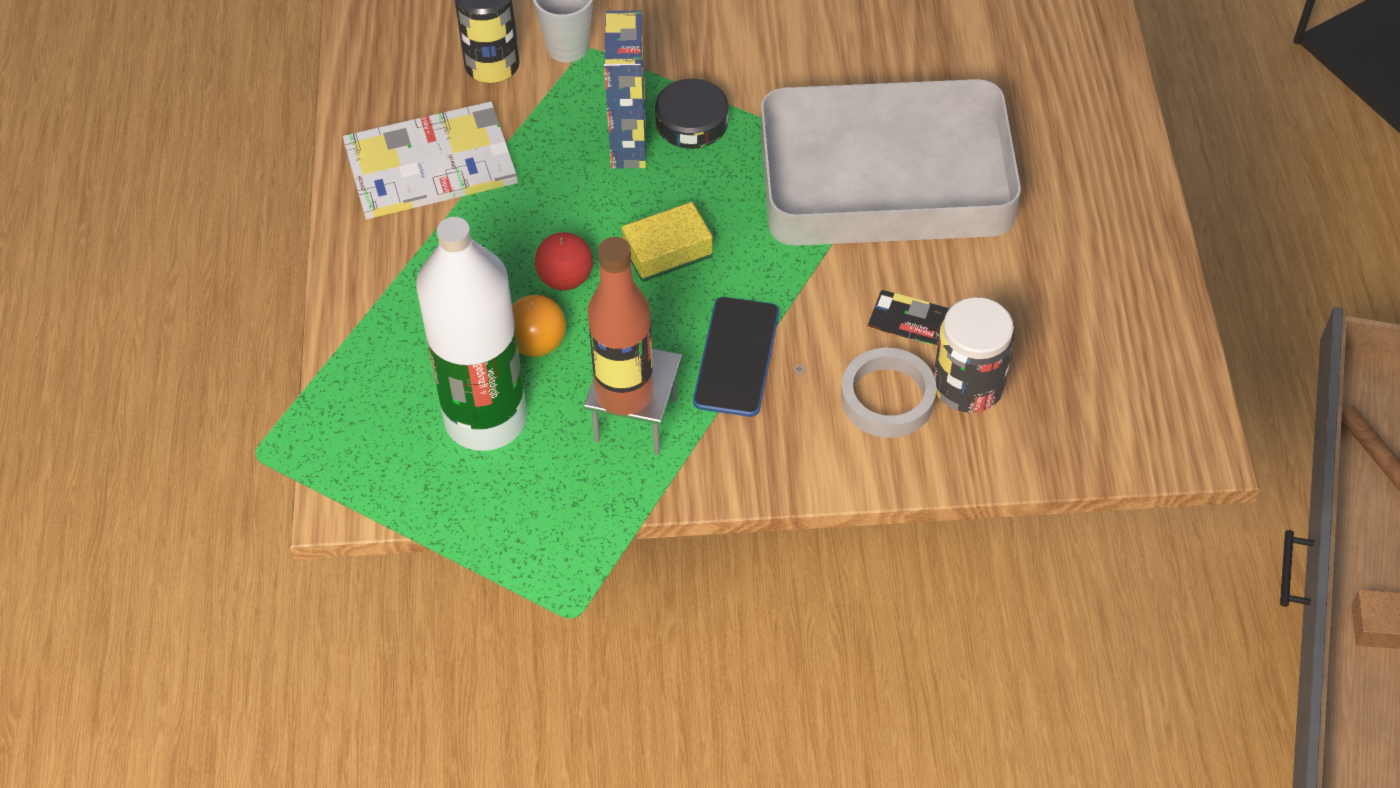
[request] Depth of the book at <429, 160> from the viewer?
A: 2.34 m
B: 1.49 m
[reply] A: 2.34 m
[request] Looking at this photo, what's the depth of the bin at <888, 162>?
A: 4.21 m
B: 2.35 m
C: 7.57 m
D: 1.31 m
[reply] B: 2.35 m
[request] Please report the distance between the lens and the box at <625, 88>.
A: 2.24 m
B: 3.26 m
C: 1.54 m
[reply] A: 2.24 m
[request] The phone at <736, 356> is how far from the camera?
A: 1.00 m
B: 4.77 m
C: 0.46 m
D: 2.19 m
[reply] D: 2.19 m
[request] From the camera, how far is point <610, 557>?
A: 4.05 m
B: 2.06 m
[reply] B: 2.06 m
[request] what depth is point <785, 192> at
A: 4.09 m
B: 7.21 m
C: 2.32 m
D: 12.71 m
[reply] C: 2.32 m
